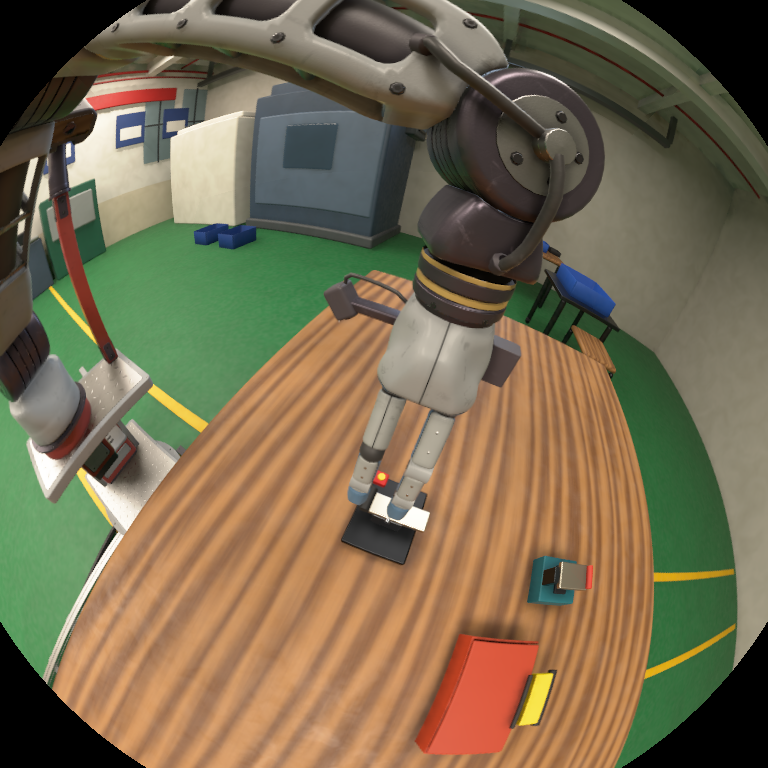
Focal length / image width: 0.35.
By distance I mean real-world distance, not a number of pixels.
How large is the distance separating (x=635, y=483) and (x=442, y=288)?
92.2 centimetres

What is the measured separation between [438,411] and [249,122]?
18.563 ft

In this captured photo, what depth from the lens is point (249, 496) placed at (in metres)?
0.406

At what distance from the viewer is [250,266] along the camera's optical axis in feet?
8.941

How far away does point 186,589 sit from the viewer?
0.260m

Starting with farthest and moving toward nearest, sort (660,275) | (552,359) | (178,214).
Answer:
(178,214) > (660,275) > (552,359)

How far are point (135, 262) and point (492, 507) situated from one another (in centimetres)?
509.9

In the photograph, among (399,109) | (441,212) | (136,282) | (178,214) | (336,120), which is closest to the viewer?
(399,109)

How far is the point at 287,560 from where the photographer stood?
346mm

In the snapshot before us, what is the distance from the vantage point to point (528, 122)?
0.177 feet

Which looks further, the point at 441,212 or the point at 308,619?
the point at 308,619

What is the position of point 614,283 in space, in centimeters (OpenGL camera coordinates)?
(442.3, 192.8, -364.5)

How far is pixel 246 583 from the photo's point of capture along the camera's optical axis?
302mm

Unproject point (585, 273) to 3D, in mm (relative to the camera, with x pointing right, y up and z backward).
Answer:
(3778, 2072, -3829)

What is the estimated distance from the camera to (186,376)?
1488mm

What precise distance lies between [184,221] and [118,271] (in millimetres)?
2527

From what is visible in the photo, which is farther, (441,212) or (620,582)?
(620,582)

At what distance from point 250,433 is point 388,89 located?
551 millimetres

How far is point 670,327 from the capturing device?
3426 mm

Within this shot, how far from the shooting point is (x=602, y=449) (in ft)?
2.038

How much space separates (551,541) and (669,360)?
636.9 centimetres

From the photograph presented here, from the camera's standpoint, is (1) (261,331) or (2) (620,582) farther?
(1) (261,331)

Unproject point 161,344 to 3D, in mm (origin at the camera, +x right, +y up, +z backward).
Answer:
(-1763, 313, -1637)
